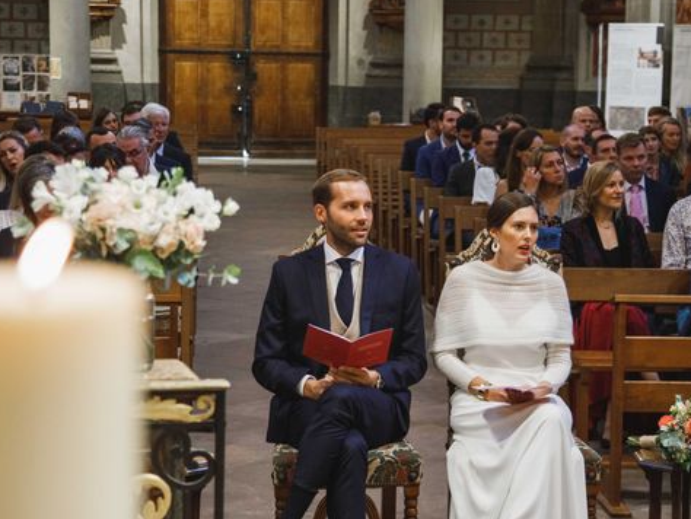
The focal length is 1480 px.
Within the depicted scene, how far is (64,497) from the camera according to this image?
45 centimetres

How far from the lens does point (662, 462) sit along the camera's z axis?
468 centimetres

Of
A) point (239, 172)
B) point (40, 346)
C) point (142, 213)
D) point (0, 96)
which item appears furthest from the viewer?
point (239, 172)

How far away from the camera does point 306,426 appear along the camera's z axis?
4.52 m

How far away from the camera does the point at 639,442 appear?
4712 millimetres

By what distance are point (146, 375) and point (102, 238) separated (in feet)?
1.40

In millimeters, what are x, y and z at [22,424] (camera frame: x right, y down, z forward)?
(-95, 49, 435)

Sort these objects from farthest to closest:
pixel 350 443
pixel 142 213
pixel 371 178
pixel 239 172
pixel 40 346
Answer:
pixel 239 172 → pixel 371 178 → pixel 350 443 → pixel 142 213 → pixel 40 346

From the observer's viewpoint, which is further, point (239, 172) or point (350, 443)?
point (239, 172)

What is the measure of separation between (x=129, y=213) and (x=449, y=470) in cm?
182

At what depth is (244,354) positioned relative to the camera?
864 cm

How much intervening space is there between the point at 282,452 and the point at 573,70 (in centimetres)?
1911

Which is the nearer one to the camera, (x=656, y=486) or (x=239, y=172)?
(x=656, y=486)

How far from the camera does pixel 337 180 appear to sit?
473cm

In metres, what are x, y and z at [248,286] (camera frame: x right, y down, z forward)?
(-0.74, 0.21, 11.23)

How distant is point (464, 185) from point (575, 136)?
2.78 feet

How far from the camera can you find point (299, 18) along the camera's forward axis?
23795 mm

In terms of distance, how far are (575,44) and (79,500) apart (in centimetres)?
2307

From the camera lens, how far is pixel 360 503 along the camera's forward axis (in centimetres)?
438

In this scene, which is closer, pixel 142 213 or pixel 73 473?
pixel 73 473

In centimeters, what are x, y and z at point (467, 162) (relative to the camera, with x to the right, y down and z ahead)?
(82, -65, 987)

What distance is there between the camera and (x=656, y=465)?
4.65 m

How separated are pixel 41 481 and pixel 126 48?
22980mm
